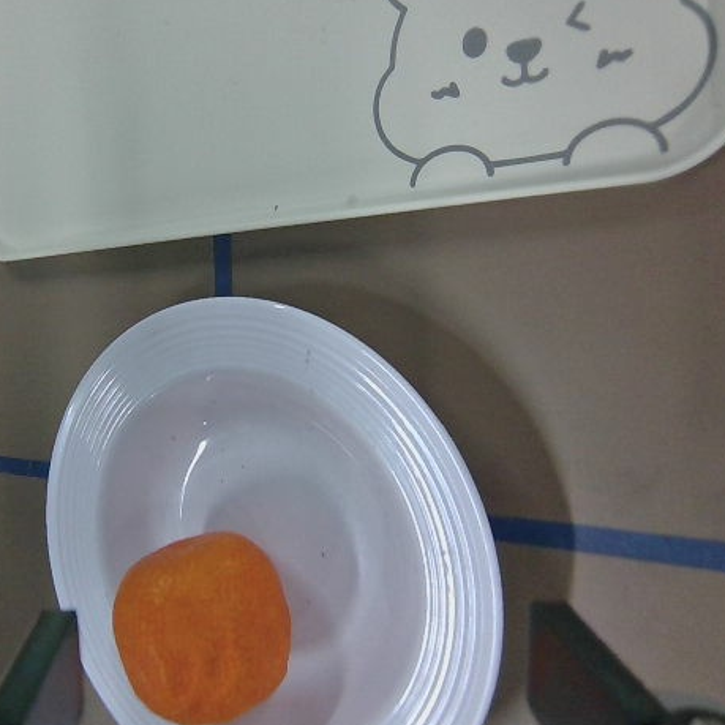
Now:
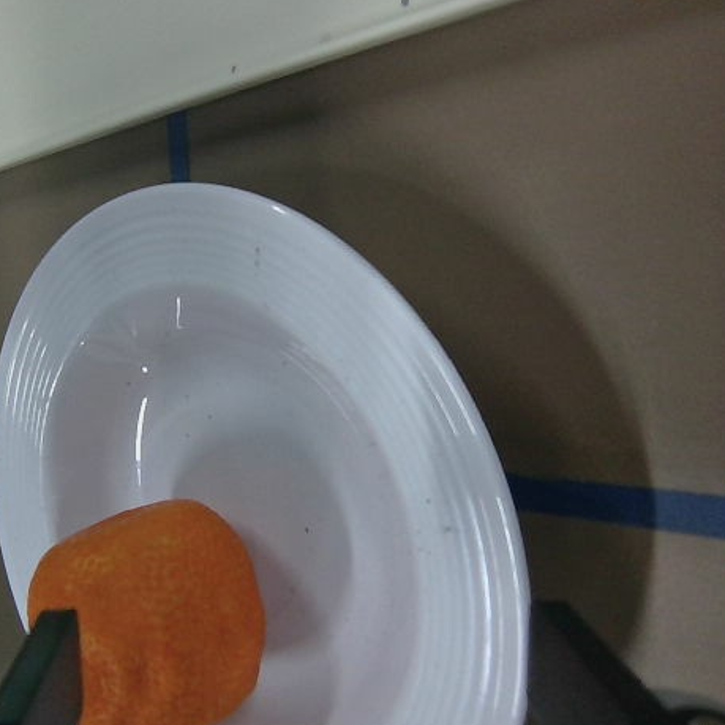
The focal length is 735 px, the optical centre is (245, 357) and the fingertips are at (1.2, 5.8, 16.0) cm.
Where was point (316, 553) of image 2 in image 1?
[329, 573]
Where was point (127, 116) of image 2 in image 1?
[181, 230]
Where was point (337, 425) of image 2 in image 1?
[352, 477]
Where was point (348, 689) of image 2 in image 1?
[355, 677]
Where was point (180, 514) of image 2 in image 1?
[234, 542]
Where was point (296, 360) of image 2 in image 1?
[323, 428]
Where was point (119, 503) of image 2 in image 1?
[158, 534]
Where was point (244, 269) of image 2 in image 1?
[295, 363]
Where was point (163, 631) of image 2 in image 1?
[232, 631]
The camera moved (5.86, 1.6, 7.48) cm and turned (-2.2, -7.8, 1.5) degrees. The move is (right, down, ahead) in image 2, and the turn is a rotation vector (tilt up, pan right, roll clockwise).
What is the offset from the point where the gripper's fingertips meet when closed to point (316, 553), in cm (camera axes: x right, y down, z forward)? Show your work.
Same point in image 1: (329, 573)
Lens distortion: small
Without the rotation = (329, 573) rotated by (2.2, 7.8, -1.5) degrees = (437, 544)
Parallax in x = 437 - 316 = 121 px
Pixels from centre = 437 - 245 = 192 px
Depth = (focal length * move right - pixels from centre * move ahead) / parallax = (735 * 5.86 - 192 * 7.48) / 121 = (4307.1 - 1436.16) / 121 = 2870.94 / 121 = 23.7 cm
Right of the camera = (x - centre x) * depth / focal length = (316 - 245) * 23.7 / 735 = 2.3 cm
Down from the camera = (y - centre y) * depth / focal length = (553 - 357) * 23.7 / 735 = 6.3 cm
Offset = (right, down, depth) - fingertips = (2.3, 6.3, 23.7) - (1.2, 5.8, 16.0) = (1.1, 0.5, 7.7) cm
Between the fingers? no
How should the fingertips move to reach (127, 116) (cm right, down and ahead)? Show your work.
Same point in image 1: (181, 230)
Lens distortion: small
Without the rotation = (181, 230) rotated by (2.2, 7.8, -1.5) degrees = (277, 202)
Parallax in x = 277 - 127 = 150 px
Pixels from centre = 277 - 245 = 32 px
Depth = (focal length * move right - pixels from centre * move ahead) / parallax = (735 * 5.86 - 32 * 7.48) / 150 = (4307.1 - 239.36) / 150 = 4067.74 / 150 = 27.1 cm
Right of the camera = (x - centre x) * depth / focal length = (127 - 245) * 27.1 / 735 = -4.4 cm
Down from the camera = (y - centre y) * depth / focal length = (116 - 357) * 27.1 / 735 = -8.9 cm
Offset = (right, down, depth) - fingertips = (-4.4, -8.9, 27.1) - (1.2, 5.8, 16.0) = (-5.6, -14.7, 11.1) cm
Between the fingers? no
